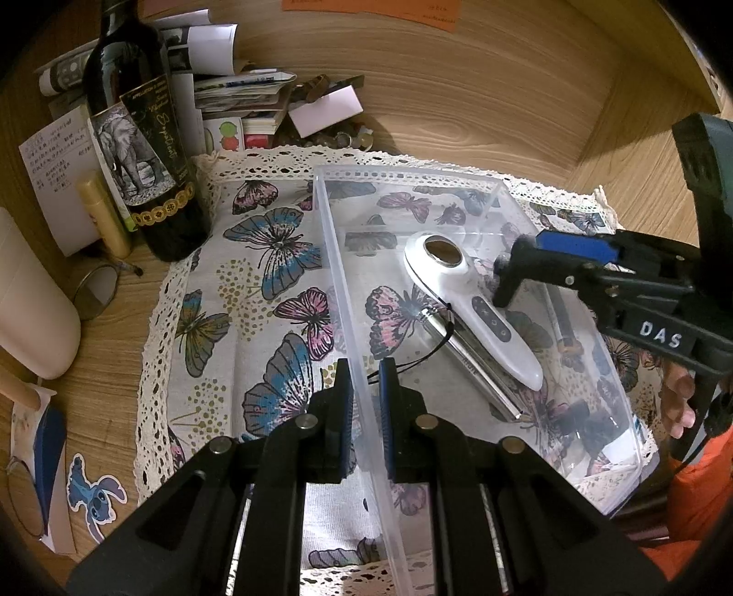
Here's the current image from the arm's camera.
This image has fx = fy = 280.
butterfly-print cloth position in the image ... (257, 284)
distance camera to the point at (520, 142) ... 0.357 m
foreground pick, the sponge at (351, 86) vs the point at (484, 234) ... no sponge visible
estimated depth of the point at (324, 144) ... 0.258 m
